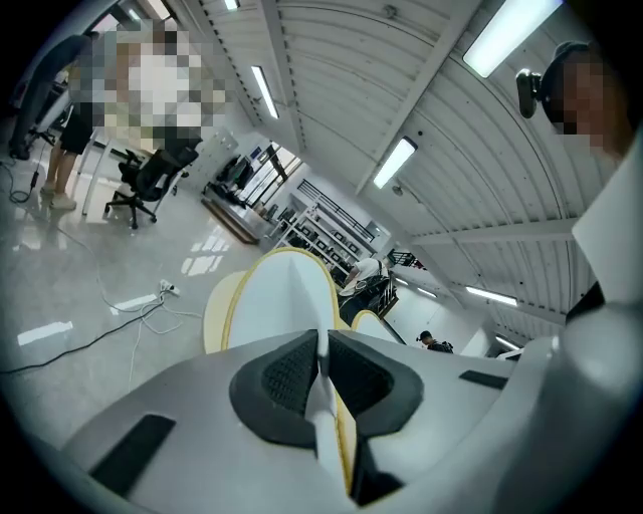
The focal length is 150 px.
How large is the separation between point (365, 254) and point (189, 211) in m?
4.19

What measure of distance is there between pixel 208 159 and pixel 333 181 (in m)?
3.48

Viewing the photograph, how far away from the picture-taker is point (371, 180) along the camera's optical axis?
310.3 centimetres

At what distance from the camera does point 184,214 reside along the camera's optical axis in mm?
2204

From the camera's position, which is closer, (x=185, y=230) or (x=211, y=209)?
(x=185, y=230)

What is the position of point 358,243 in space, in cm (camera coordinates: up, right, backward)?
(31.3, 82.9, -357.6)

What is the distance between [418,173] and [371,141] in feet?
3.06

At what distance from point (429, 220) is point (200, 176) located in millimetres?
5800

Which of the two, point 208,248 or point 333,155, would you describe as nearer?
point 208,248

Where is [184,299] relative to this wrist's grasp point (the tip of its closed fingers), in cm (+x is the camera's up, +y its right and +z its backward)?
(-35.5, -131.7, -99.4)

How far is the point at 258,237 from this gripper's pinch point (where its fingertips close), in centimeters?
430.0

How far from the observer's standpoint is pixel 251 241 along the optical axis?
3.58m

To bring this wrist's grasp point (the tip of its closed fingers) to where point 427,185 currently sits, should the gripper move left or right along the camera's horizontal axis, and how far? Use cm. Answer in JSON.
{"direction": "right", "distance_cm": 167.9}

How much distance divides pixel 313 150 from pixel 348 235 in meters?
2.51

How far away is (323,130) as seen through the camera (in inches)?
102.83

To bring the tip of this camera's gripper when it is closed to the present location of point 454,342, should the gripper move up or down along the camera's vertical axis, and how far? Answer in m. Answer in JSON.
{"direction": "down", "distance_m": 2.656}

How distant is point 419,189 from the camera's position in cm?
227.5

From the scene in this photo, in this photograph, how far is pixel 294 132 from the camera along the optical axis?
9.739ft

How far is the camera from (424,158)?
166.7cm

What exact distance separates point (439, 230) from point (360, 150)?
227.9cm

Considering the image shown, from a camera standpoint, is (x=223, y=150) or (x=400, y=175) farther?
(x=223, y=150)

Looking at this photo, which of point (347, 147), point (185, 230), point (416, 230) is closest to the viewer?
point (185, 230)

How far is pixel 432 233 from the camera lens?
299.3 cm

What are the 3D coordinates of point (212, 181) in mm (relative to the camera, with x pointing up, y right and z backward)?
(2413, -3548, -3926)

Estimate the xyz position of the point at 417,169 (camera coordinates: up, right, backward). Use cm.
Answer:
(135.1, 144.7, -193.5)

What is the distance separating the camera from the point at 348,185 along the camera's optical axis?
12.814ft

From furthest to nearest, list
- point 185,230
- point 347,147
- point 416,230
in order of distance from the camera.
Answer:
point 416,230
point 347,147
point 185,230
